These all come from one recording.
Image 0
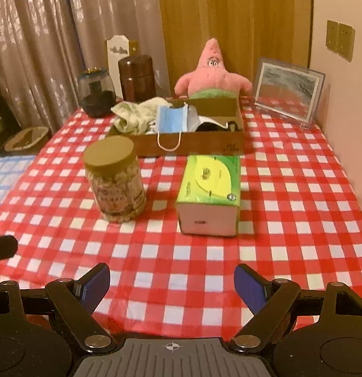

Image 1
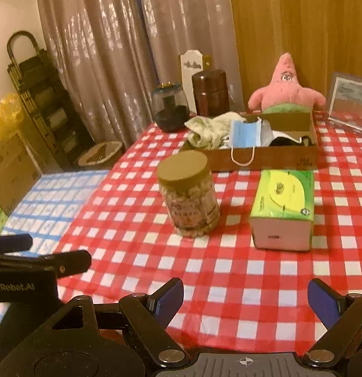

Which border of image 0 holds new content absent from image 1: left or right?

Right.

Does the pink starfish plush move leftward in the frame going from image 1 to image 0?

Yes.

